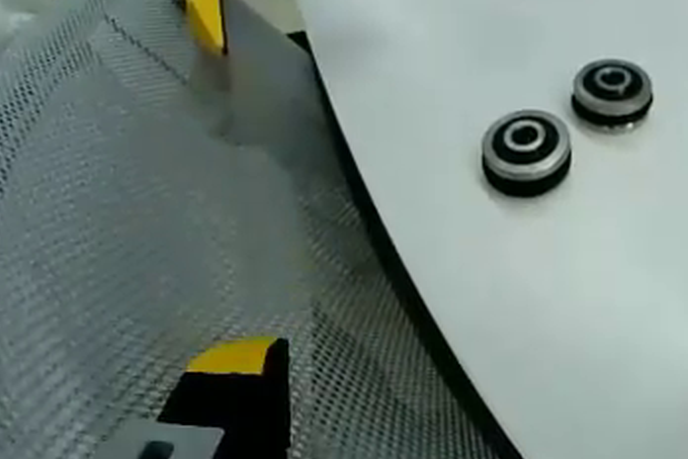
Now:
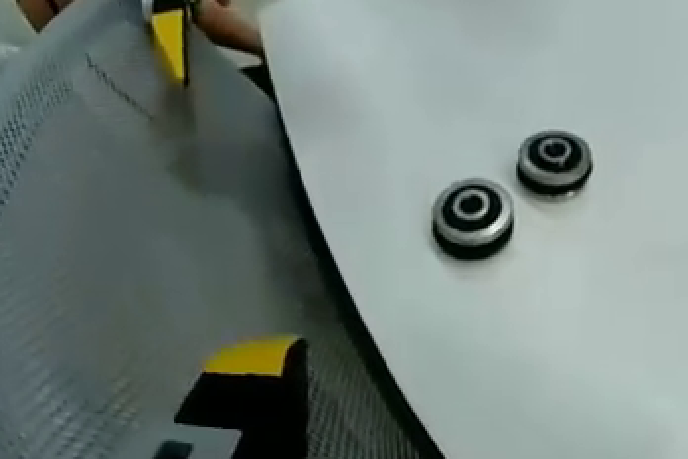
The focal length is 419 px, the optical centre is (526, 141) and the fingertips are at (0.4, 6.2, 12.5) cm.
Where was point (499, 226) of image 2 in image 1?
[556, 158]
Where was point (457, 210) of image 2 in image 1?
[509, 142]
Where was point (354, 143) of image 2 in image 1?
[396, 88]
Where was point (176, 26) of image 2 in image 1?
out of view
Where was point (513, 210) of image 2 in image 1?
[569, 142]
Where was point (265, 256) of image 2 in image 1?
[300, 202]
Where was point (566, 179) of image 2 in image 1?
[626, 108]
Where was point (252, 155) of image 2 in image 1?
[288, 108]
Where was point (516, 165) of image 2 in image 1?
[572, 95]
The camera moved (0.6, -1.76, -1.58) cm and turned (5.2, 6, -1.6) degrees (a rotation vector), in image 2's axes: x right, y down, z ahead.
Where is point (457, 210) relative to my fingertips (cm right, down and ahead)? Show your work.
Match in image 1: (509, 142)
Lens distortion: small
Corrected for the turn = (509, 142) rotated by (-5.2, -6, 1.6) degrees = (464, 179)
Shift in y = 179 - 210 = -31 px
Pixels from centre = 179 - 141 = 38 px
Depth = (focal length * move down - pixels from centre * move ahead) / shift = (419 * (-1.76) - 38 * (-1.58)) / (-31) = (-737.44 - (-60.04)) / (-31) = -677.4 / (-31) = 21.9 cm
Right of the camera ~ -3.7 cm
Down from the camera ~ 3.7 cm
From the fingertips = (right, down, depth) - fingertips = (-3.7, 3.7, 21.9) - (0.4, 6.2, 12.5) = (-4.1, -2.5, 9.4) cm
Would the fingertips close on that exact spot? no
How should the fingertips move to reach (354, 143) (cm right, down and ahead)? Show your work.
Match in image 1: (396, 88)
Lens distortion: too large to triangulate
Estimated depth ~ 27.9 cm
Right of the camera ~ -12.1 cm
Down from the camera ~ 0.2 cm
From the fingertips = (right, down, depth) - fingertips = (-12.1, 0.2, 27.9) - (0.4, 6.2, 12.5) = (-12.5, -6.0, 15.4) cm
Would the fingertips close on that exact spot? no
